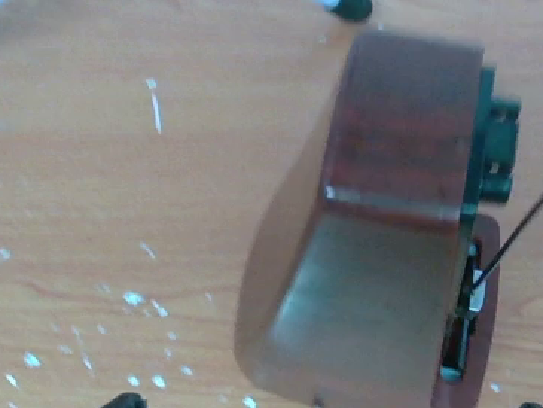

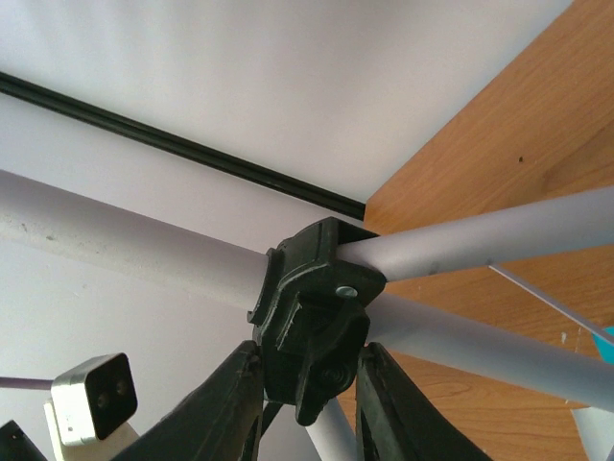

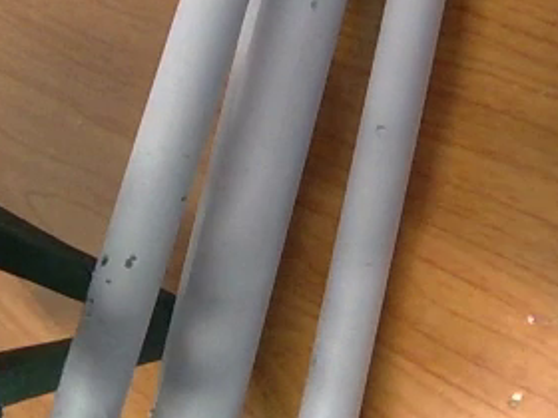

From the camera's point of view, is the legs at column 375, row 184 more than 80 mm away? yes
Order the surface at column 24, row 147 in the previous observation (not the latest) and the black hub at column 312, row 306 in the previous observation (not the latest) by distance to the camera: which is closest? the black hub at column 312, row 306 in the previous observation (not the latest)
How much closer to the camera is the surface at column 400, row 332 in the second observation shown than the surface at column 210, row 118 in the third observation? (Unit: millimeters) 32 mm
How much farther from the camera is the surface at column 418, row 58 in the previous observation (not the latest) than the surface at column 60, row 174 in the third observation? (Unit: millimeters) 220 mm
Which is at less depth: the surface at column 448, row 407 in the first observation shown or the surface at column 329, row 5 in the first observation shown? the surface at column 448, row 407 in the first observation shown
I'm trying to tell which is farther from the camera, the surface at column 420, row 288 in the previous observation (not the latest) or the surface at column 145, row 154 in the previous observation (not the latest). the surface at column 145, row 154 in the previous observation (not the latest)
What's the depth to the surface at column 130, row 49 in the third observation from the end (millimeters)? 354 mm
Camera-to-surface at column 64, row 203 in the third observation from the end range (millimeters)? 321 mm
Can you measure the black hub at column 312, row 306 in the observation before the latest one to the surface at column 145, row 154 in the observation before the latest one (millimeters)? 751 mm
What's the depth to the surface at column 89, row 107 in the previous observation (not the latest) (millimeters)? 728 mm
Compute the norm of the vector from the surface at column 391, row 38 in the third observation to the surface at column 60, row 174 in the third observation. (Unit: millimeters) 141 mm
